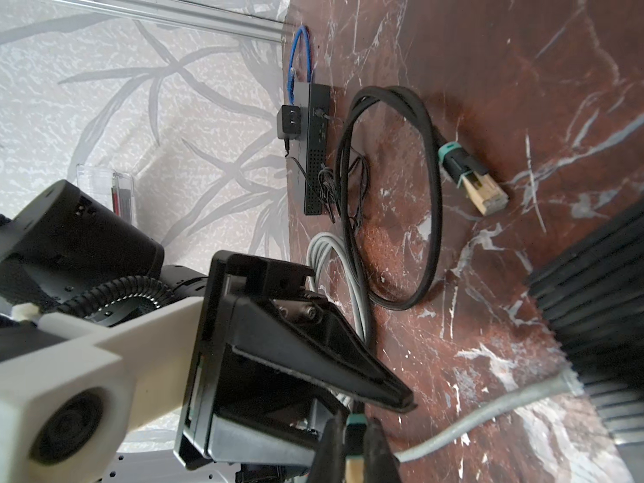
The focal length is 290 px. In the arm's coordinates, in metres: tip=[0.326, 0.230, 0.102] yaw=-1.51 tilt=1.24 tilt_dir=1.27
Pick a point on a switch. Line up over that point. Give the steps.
Switch: pixel (314, 148)
Where the gripper would land: (346, 431)
Gap right in the image ~ -0.314 m
Gap up in the image ~ 0.154 m
Image right, in the arm's axes = (cos(yaw), sin(yaw)) = (cos(-1.51), sin(-1.51)) = (0.061, -0.998)
Image up, in the arm's axes = (-sin(yaw), cos(yaw)) = (0.998, 0.061)
Move = gap right * image right + gap up * image up = -0.314 * (0.061, -0.998) + 0.154 * (0.998, 0.061) = (0.135, 0.323) m
Target = tip + move = (0.326, 0.230) + (0.135, 0.323) = (0.461, 0.553) m
Length of the move = sqrt(0.135**2 + 0.323**2) = 0.350 m
Lined up before the move (within 0.02 m)? 0.350 >= 0.02, so no
